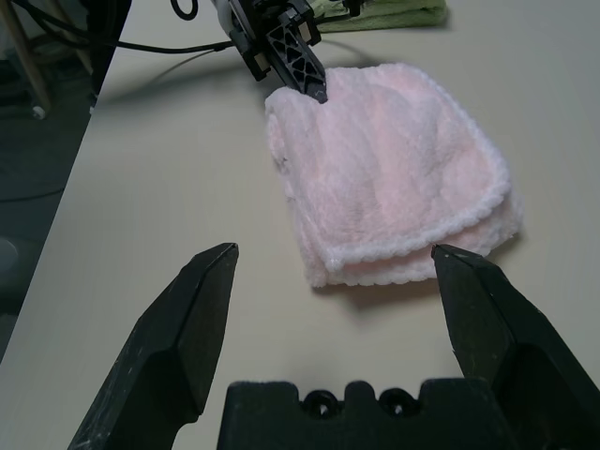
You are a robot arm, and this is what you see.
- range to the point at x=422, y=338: 17.4 centimetres
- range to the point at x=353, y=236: 17.9 centimetres
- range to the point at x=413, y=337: 17.4 centimetres
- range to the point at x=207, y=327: 9.8 centimetres
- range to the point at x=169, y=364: 7.9 centimetres
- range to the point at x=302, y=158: 21.3 centimetres
